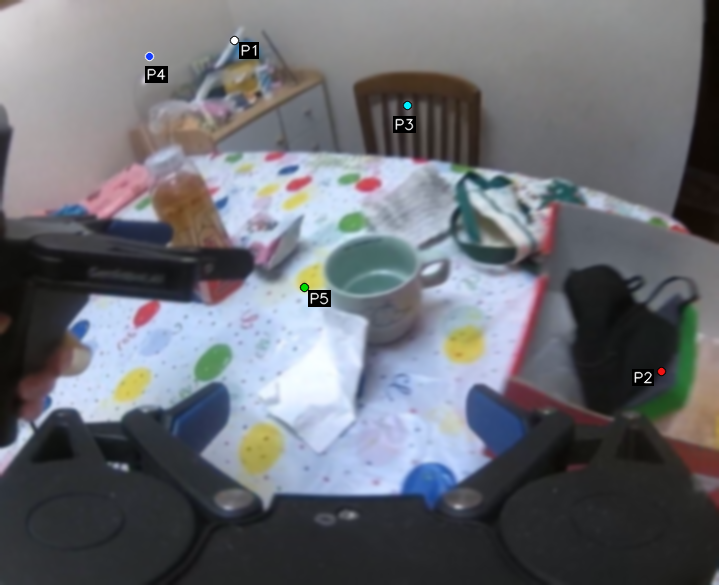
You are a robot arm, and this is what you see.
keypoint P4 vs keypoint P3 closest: keypoint P4
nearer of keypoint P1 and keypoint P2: keypoint P2
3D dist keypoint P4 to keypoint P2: 138 cm
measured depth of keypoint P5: 44 cm
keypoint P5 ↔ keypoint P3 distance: 102 cm
